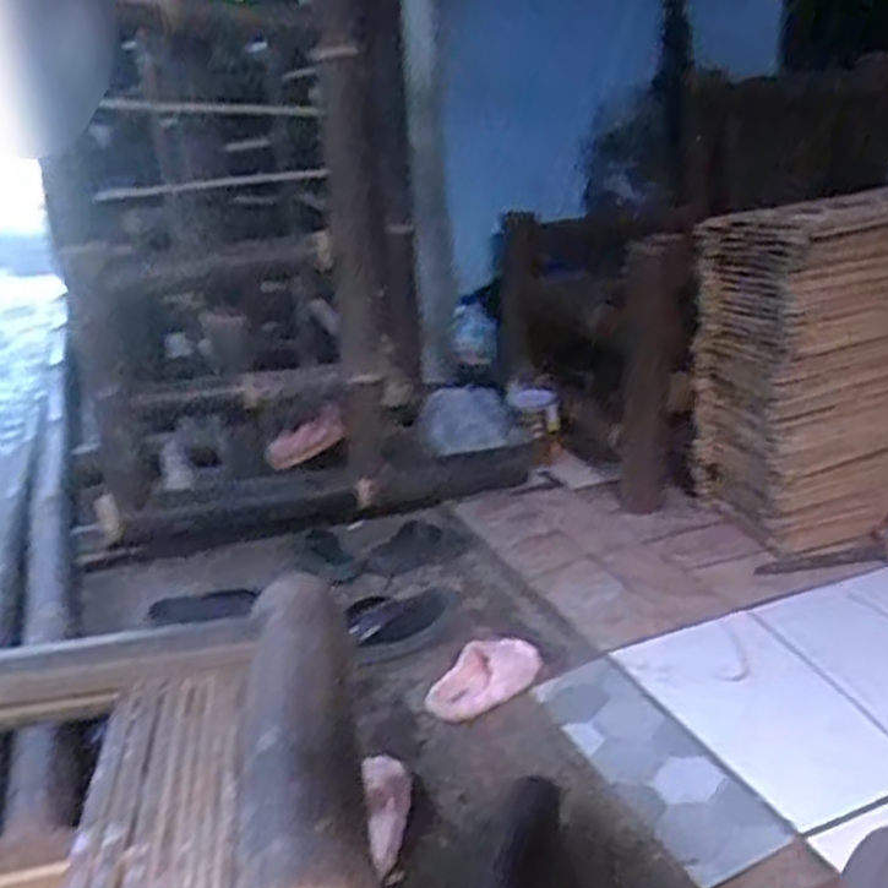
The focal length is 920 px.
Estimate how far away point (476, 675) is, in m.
1.269
